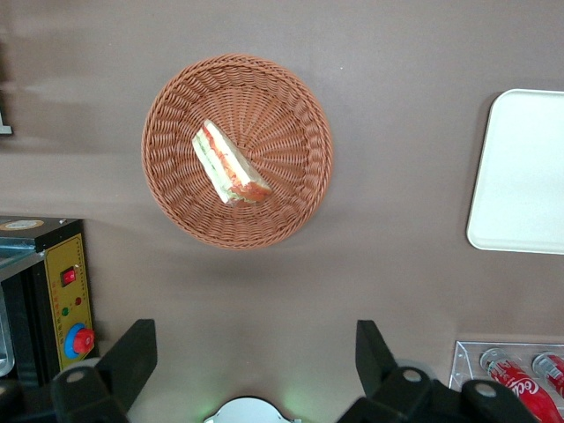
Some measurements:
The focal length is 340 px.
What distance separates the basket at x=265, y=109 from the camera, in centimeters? Somewhere near 54.1 cm.
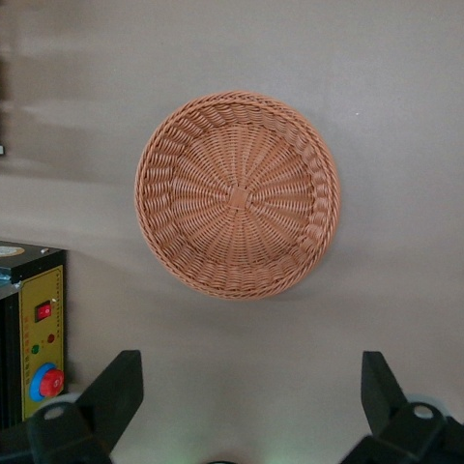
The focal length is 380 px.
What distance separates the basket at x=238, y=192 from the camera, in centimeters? Somewhere near 56.8 cm.
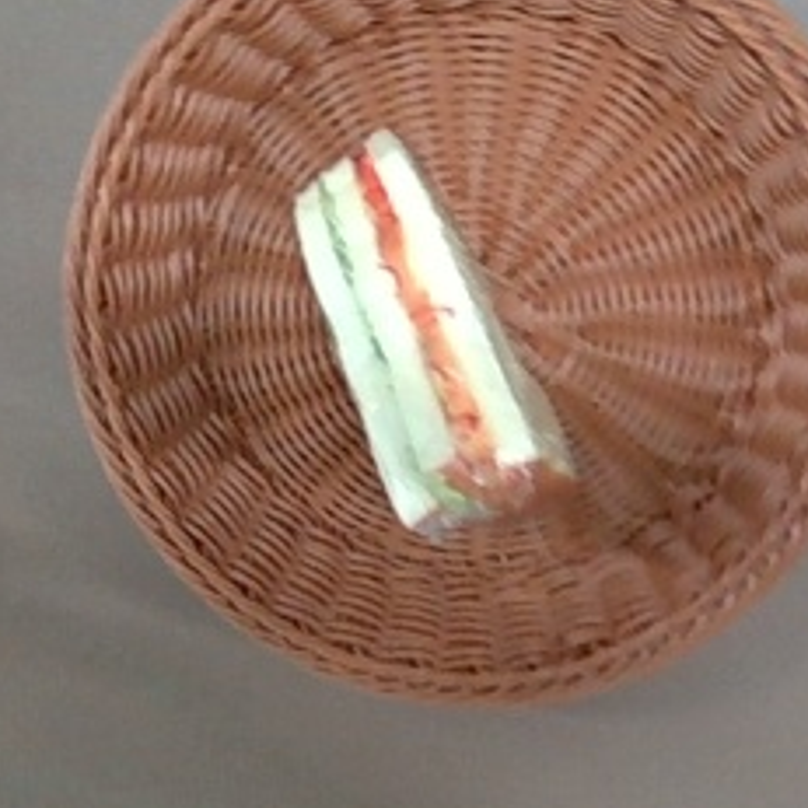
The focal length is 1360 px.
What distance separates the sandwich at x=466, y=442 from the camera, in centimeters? Somewhere near 42.5 cm.
